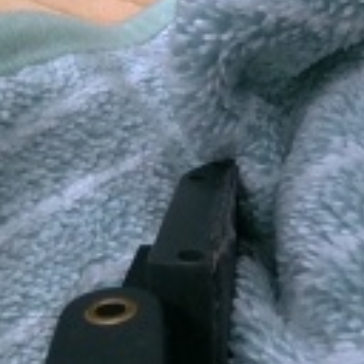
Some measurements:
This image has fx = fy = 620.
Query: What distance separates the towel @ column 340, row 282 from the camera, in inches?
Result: 3.4 inches
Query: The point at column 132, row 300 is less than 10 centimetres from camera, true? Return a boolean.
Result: true
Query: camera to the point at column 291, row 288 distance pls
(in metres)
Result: 0.088 metres
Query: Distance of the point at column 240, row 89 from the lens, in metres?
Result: 0.102 metres
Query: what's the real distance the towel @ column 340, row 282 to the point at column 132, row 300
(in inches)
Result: 1.2 inches
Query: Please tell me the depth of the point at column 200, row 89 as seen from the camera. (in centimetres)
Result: 10.1 centimetres
